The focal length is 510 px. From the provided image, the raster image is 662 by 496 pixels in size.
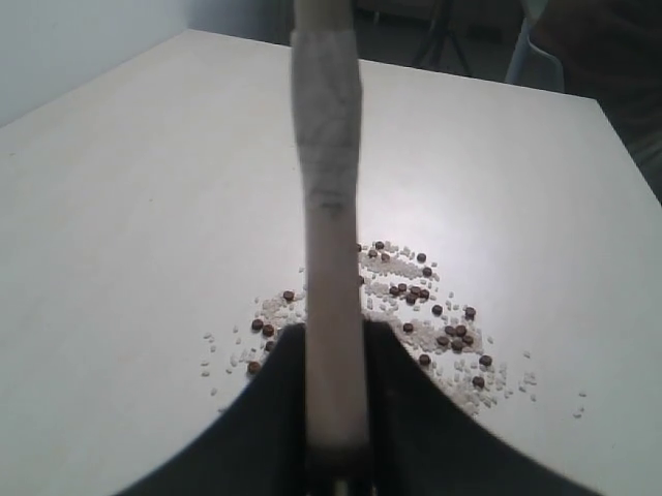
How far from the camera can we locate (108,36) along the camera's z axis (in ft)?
2.152

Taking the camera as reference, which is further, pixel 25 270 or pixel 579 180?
pixel 579 180

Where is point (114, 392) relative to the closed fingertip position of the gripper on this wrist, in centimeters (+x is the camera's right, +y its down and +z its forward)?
(-12.4, 6.3, 17.2)

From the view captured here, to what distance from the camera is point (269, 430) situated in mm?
74

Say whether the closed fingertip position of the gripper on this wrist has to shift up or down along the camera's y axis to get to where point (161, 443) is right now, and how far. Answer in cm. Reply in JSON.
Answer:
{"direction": "down", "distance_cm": 8.3}

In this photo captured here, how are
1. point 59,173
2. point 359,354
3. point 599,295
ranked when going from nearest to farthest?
1. point 359,354
2. point 599,295
3. point 59,173

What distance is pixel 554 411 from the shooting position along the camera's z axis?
31.5cm

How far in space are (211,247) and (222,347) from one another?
0.104 metres

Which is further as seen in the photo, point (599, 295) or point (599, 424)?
point (599, 295)

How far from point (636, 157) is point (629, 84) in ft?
0.398

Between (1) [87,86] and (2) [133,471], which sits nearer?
(2) [133,471]

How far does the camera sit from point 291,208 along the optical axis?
0.467 meters

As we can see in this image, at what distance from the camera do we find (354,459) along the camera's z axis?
0.284 feet

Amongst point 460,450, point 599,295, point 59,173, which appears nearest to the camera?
point 460,450

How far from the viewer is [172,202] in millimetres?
452

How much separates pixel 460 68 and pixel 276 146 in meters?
2.065

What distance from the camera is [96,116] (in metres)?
0.567

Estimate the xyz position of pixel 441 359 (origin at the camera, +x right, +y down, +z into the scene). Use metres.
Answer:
(0.074, 0.089, 0.339)

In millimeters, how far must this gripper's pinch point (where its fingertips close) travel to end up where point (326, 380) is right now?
30

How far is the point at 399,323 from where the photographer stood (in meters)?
0.360

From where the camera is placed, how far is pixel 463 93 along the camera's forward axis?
778 mm

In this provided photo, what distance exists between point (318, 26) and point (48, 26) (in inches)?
22.04

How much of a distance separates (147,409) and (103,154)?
0.994 ft

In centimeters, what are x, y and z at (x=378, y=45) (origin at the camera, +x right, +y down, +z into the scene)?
(28.7, -105.4, 300.9)

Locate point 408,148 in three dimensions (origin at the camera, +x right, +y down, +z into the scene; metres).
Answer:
(0.093, -0.090, 0.598)

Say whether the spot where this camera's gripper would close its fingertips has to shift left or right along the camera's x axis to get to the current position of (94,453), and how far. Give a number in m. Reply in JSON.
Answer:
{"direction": "left", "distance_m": 0.121}

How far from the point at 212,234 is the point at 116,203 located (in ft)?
0.303
